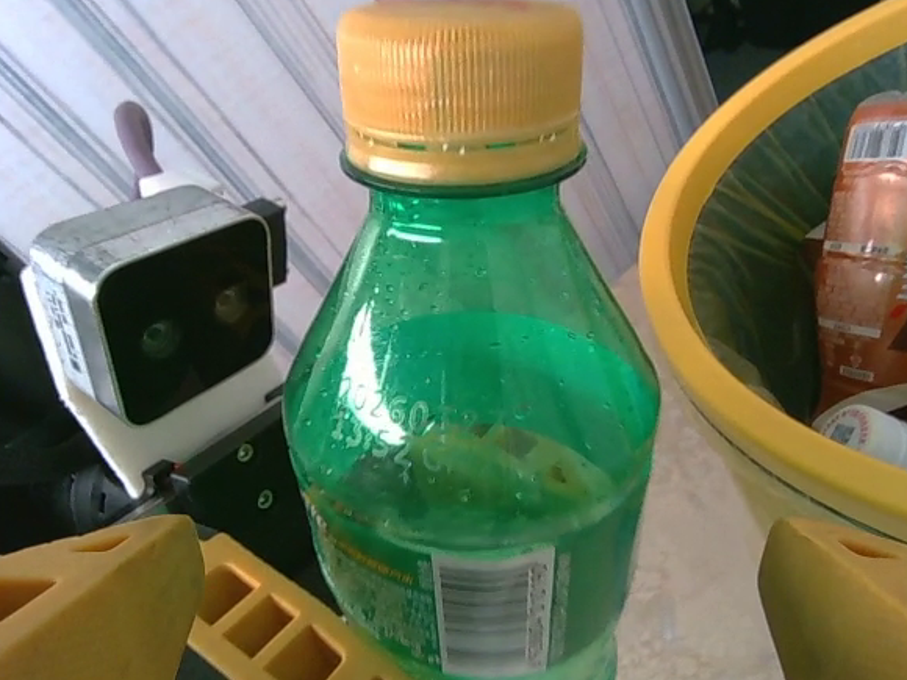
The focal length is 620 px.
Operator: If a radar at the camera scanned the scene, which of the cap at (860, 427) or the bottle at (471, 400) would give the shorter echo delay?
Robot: The bottle
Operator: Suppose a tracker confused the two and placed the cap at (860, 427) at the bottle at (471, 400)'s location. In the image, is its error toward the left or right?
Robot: Left
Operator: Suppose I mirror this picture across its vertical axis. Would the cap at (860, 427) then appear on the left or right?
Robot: Left
